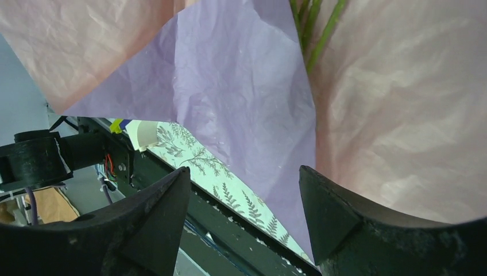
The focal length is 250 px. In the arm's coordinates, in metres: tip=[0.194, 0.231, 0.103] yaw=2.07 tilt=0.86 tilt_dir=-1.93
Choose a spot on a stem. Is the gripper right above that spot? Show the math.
Stem: at (328, 29)
Spot straight below the gripper: (299, 143)
Gap right in the picture ≈ 0.012 m
Gap up in the picture ≈ 0.089 m
Picture right, in the arm's axes = (cos(yaw), sin(yaw)) = (cos(2.07), sin(2.07)) = (-0.479, 0.878)
Picture up, in the arm's axes = (-sin(yaw), cos(yaw)) = (-0.878, -0.479)
Move = gap right × picture right + gap up × picture up = 0.012 × (-0.479, 0.878) + 0.089 × (-0.878, -0.479) = (-0.084, -0.032) m
New position = tip + move = (0.194, 0.231) + (-0.084, -0.032) = (0.110, 0.199) m
Length of the move = √((-0.084)² + (-0.032)²) = 0.090 m
Lined up (within 0.02 m)? 0.090 ≥ 0.02, so no
